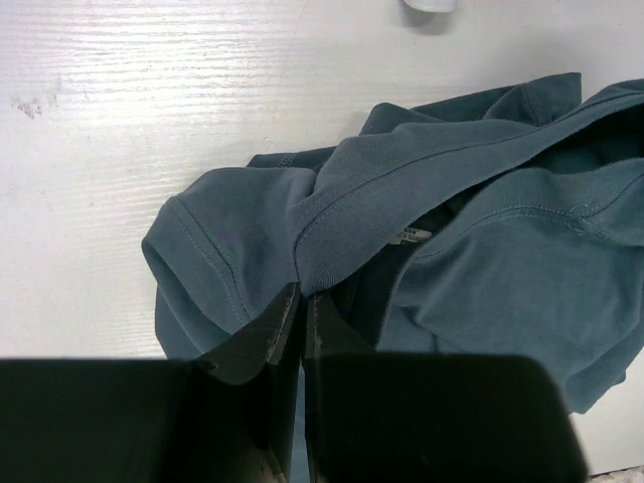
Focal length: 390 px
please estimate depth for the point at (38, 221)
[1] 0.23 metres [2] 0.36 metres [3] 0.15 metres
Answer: [1] 0.23 metres
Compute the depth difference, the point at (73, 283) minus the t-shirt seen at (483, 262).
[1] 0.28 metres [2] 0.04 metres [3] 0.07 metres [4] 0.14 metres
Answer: [2] 0.04 metres
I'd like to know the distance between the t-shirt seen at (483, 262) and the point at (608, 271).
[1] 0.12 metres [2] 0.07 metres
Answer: [2] 0.07 metres
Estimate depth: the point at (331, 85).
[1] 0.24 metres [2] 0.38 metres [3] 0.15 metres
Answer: [1] 0.24 metres
